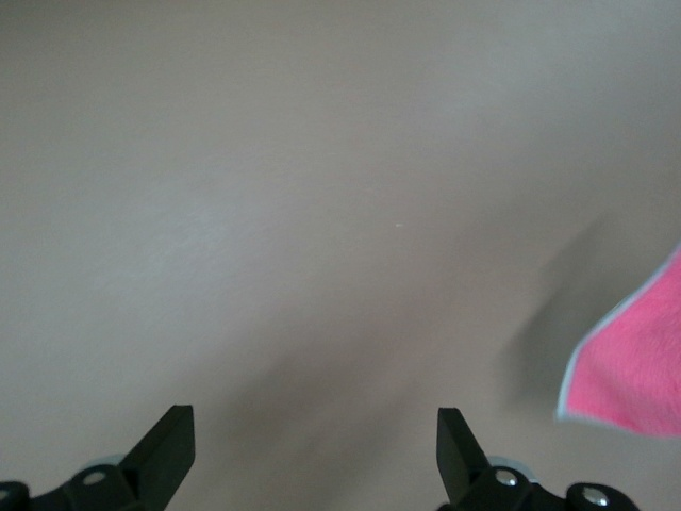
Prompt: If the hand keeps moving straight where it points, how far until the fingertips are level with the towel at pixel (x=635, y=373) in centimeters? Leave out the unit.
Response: 9.9

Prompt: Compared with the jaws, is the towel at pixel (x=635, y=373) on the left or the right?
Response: right

